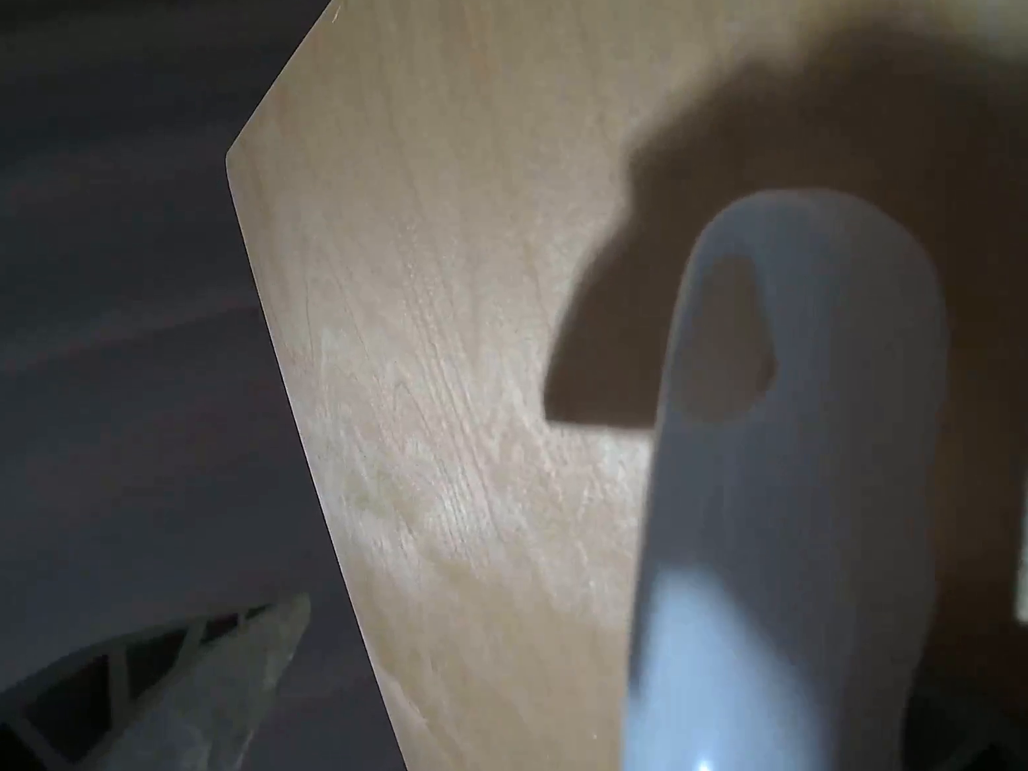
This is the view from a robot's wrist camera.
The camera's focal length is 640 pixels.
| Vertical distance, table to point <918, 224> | 0 mm |
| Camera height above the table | 72 mm |
